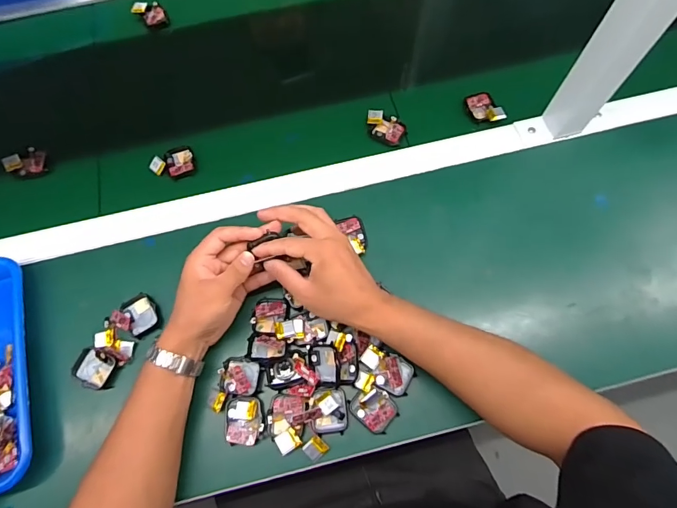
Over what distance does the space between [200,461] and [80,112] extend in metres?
1.284

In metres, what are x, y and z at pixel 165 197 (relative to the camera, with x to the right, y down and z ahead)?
(-0.226, -0.073, 0.541)

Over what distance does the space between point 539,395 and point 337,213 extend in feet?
0.937

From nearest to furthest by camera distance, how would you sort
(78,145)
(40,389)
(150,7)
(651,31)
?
(651,31), (40,389), (150,7), (78,145)

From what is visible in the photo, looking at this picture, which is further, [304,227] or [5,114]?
[5,114]

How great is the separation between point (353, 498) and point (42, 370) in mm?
431

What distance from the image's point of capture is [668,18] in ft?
1.254

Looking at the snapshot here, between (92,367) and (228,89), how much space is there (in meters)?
0.996

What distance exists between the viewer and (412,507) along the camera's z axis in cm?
54.6

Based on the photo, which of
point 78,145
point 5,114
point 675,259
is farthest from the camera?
point 78,145

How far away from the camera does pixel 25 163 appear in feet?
1.768

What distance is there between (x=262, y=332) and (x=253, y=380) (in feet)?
0.166

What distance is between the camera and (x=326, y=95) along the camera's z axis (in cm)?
124.7

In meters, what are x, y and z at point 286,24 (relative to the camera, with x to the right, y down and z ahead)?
(-0.140, -0.619, 1.121)

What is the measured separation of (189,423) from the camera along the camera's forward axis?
42.6cm

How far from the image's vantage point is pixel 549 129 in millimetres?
536

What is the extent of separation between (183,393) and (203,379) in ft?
0.110

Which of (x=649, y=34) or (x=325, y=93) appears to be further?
(x=325, y=93)

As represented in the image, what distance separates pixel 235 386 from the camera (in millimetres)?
436

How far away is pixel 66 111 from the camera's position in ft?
4.208

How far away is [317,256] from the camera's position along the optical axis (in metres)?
0.390

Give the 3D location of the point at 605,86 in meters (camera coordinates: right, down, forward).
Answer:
(0.292, -0.183, 0.454)

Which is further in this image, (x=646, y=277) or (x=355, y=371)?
(x=646, y=277)
